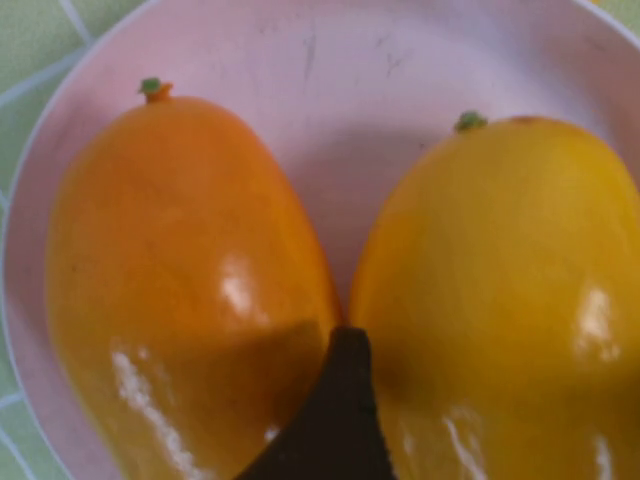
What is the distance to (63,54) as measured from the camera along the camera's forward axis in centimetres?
16.8

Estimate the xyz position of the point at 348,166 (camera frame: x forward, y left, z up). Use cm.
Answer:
(15.6, -0.8, 2.1)

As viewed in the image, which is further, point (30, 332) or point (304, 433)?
point (30, 332)

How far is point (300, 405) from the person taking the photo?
0.257 feet

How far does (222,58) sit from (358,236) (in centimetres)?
5.7

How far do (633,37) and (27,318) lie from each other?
0.167 m

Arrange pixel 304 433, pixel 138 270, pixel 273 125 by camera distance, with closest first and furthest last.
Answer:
pixel 304 433 < pixel 138 270 < pixel 273 125

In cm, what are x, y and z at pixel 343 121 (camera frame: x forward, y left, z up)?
(15.4, -0.7, 3.2)

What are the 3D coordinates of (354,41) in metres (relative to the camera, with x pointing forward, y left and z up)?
(0.146, -0.009, 0.050)

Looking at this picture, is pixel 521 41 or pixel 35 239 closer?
pixel 521 41

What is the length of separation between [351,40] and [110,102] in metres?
0.061

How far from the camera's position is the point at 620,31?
12.9 centimetres

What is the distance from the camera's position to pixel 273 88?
0.504ft

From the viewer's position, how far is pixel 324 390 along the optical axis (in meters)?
0.084

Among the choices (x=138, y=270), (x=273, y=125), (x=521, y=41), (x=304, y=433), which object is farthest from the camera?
(x=273, y=125)

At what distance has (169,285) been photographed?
0.108 metres

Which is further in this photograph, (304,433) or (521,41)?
(521,41)

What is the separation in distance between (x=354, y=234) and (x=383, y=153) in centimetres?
2.2

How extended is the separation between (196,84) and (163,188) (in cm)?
5.2

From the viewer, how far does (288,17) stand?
14.4cm

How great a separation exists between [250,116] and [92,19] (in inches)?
2.01

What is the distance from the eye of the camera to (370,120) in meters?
0.152

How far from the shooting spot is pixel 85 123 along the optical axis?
0.153 meters
